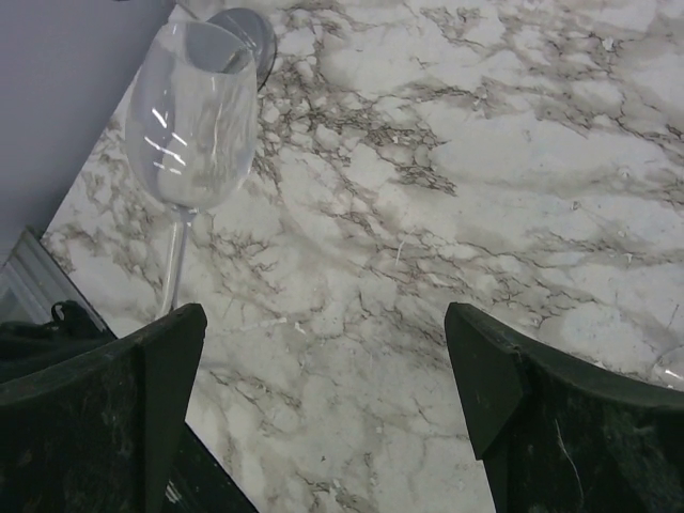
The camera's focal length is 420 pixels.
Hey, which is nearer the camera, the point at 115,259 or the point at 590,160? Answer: Should be the point at 590,160.
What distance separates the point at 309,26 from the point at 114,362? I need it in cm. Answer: Close to 53.0 centimeters.
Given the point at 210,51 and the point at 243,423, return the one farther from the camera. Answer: My answer is the point at 243,423.
